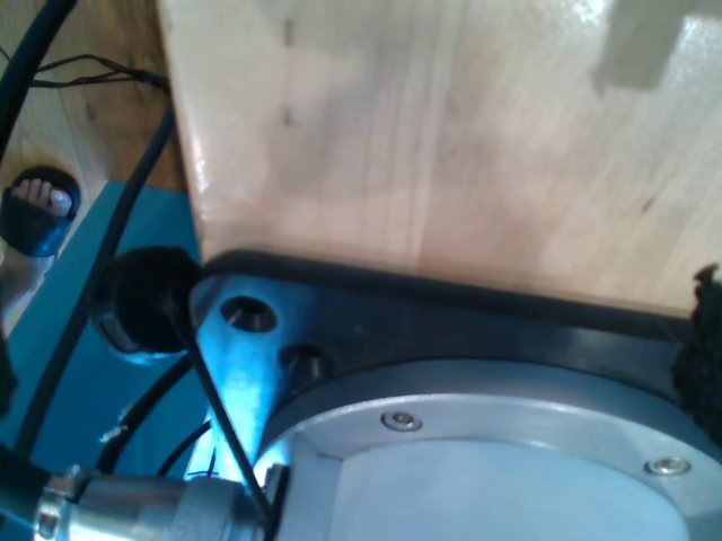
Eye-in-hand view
[request] Can you tell how far pixel (272, 286) is from the camera?
[reply] 13.5 cm
[request] Can you tell how far pixel (489, 409) is from the camera?
[reply] 13.3 cm
[request] Can you tell how far pixel (648, 268) is from the camera?
[reply] 12.3 cm
[request] Can you tell how far pixel (510, 352) is from the camera?
[reply] 13.5 cm
[request] Can you tell how far pixel (628, 107) is from the camera?
[reply] 10.1 cm
[request] Can you tell how far pixel (109, 135) is from the camera?
[reply] 117.9 cm
[request] Tell me the distance from the camera to pixel (146, 295).
[reply] 14.9 cm
